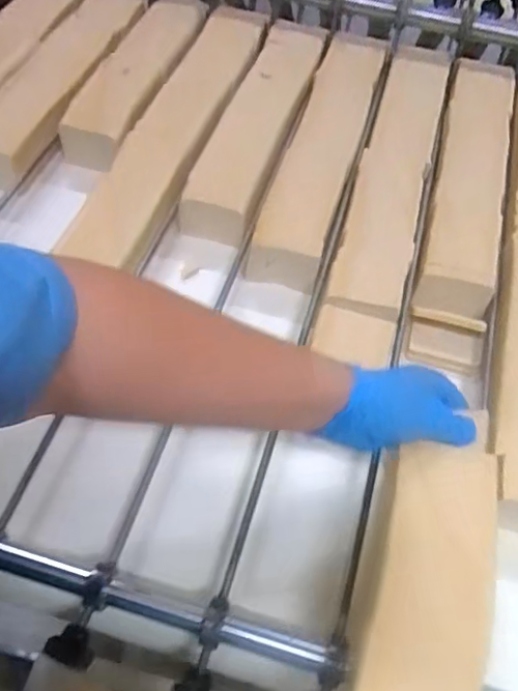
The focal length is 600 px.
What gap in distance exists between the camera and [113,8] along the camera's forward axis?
37.38 inches

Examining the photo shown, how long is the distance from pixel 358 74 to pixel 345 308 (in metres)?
0.418

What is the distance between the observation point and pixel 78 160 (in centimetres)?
80.8

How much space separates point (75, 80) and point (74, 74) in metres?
0.011

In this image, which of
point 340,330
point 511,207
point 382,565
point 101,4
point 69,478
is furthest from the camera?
point 101,4

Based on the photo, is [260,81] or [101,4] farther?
[101,4]

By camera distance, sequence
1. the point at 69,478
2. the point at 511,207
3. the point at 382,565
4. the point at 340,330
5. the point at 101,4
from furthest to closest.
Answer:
the point at 101,4 → the point at 511,207 → the point at 340,330 → the point at 69,478 → the point at 382,565

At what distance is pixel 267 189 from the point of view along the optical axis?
0.736 meters

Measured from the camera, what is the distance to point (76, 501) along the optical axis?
0.533 m

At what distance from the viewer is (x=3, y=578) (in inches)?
17.98

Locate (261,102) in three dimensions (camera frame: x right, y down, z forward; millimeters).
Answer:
(0, -296, 836)

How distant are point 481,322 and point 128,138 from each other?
0.466 meters

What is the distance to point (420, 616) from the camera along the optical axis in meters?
0.398

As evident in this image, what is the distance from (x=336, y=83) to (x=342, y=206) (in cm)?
23.9

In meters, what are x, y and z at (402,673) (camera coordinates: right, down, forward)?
(0.095, 0.221, 0.373)

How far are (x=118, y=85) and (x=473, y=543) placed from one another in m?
0.716

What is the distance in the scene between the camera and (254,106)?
0.827 m

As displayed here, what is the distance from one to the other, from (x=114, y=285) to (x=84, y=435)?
0.817 ft

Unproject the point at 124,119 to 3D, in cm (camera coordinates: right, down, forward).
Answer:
(-16.6, -26.1, 78.5)

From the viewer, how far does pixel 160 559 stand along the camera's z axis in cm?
49.7

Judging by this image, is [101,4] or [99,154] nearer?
[99,154]

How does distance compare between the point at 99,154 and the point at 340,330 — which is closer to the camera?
the point at 340,330

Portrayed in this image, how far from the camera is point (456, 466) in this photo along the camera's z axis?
464 millimetres
